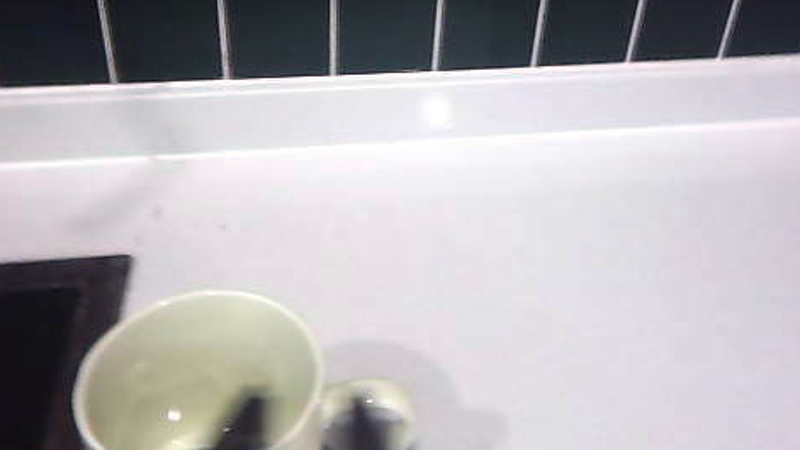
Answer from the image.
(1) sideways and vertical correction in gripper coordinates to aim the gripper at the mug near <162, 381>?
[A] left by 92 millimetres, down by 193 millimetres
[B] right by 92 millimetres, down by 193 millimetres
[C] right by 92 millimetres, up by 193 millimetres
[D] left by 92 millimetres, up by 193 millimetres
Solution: [A]
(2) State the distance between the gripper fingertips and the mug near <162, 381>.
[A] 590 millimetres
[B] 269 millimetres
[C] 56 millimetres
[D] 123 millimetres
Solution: [B]
